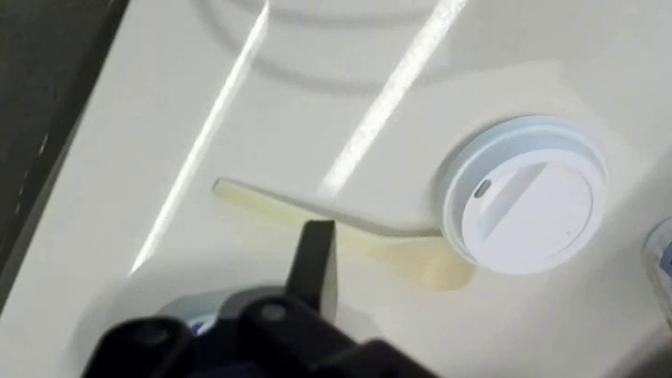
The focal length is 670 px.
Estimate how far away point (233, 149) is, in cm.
31.8
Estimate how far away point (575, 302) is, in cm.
40.7
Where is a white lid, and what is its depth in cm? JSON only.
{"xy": [522, 183], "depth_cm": 34.9}
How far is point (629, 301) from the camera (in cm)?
41.2
